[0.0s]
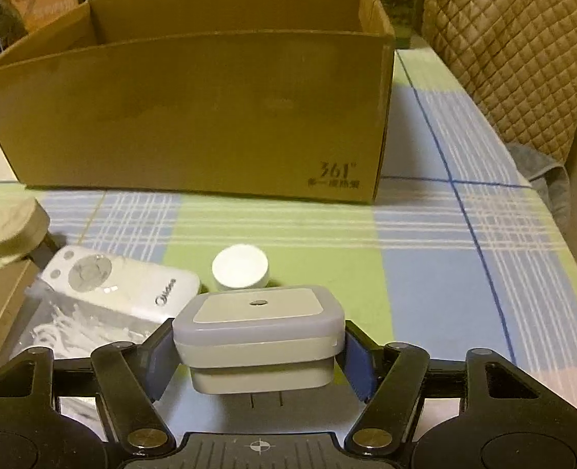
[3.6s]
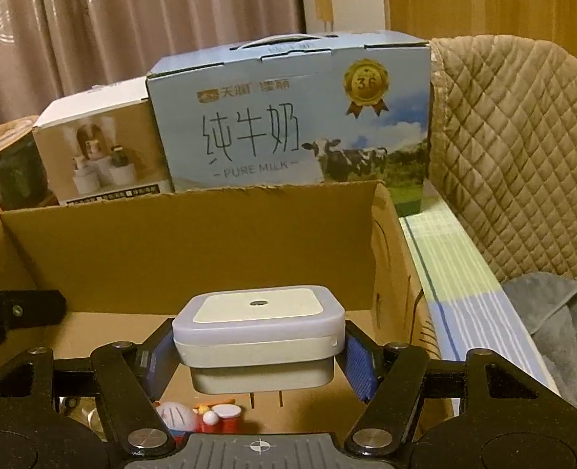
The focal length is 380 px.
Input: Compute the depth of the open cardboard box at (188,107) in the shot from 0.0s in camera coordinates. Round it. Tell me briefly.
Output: 0.23 metres, roughly.
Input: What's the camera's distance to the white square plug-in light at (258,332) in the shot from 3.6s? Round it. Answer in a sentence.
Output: The camera is 0.11 metres from the white square plug-in light at (258,332) in the shot from 3.6s.
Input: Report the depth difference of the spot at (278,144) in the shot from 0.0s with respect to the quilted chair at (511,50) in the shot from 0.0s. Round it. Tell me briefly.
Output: Close to -0.30 metres.
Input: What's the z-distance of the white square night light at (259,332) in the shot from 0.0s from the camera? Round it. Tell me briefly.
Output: Approximately 0.11 metres.
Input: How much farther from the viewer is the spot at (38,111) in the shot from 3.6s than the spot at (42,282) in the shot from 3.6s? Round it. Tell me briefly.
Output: 0.87 metres, approximately.
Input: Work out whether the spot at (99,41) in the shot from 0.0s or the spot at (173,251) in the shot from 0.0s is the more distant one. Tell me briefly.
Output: Looks like the spot at (99,41) in the shot from 0.0s.
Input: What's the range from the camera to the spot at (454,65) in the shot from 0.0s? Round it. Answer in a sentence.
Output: That's 0.57 metres.
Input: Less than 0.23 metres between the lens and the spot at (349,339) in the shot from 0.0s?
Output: yes
